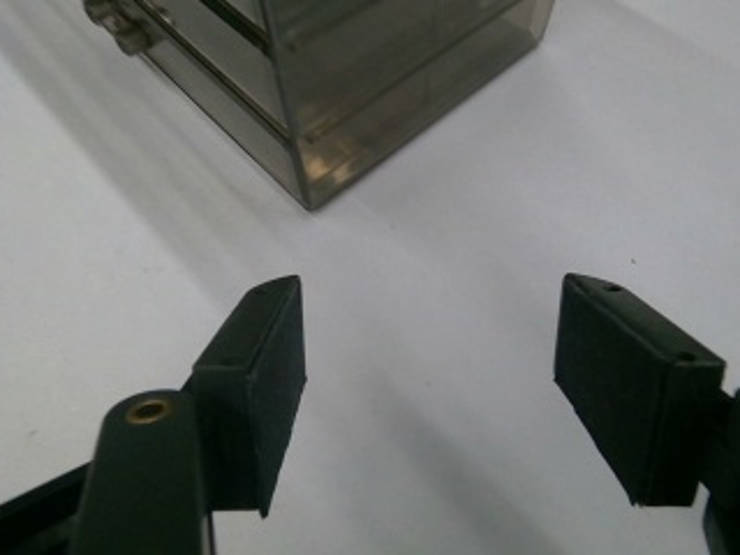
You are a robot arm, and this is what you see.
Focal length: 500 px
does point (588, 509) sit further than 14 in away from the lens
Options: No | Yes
No
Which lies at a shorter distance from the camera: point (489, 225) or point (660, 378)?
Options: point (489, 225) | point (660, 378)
point (660, 378)
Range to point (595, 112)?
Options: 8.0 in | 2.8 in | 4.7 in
8.0 in
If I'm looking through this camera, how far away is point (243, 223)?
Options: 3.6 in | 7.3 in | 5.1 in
7.3 in
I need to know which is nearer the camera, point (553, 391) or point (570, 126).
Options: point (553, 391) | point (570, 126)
point (553, 391)
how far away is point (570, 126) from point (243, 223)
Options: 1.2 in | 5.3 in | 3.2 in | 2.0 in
5.3 in
